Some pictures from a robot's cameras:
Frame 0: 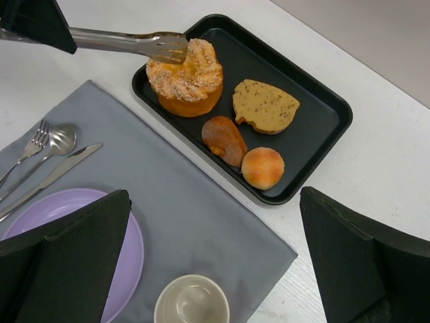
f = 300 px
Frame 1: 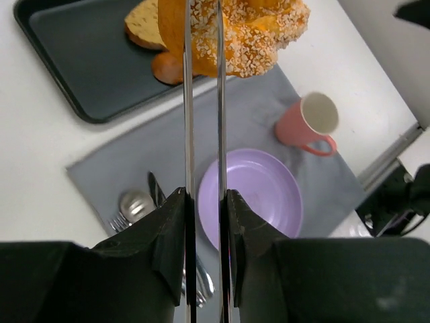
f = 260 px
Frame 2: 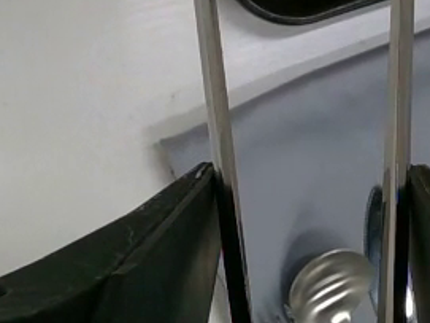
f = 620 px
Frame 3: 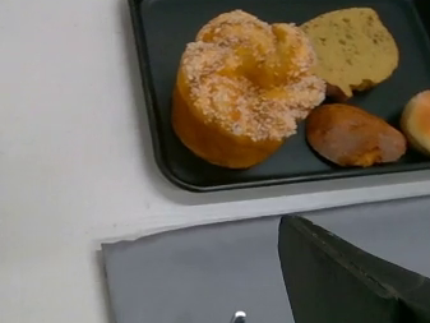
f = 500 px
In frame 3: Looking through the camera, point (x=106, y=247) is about 38.0 cm away.
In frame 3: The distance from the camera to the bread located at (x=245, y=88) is 39.9 cm.
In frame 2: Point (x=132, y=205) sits 32.3 cm from the camera.
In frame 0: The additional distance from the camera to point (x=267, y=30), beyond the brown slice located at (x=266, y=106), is 8.6 cm.
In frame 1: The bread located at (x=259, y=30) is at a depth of 20.1 cm.
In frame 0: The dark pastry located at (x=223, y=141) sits 48.0 cm from the camera.
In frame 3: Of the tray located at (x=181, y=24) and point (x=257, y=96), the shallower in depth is point (x=257, y=96).
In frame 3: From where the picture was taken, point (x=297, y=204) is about 45.2 cm away.
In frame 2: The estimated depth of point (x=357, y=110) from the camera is 32.6 cm.
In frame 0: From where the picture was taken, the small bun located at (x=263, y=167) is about 44.7 cm away.
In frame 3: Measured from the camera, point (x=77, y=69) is 45.1 cm away.
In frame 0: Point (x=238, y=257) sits 43.5 cm from the camera.
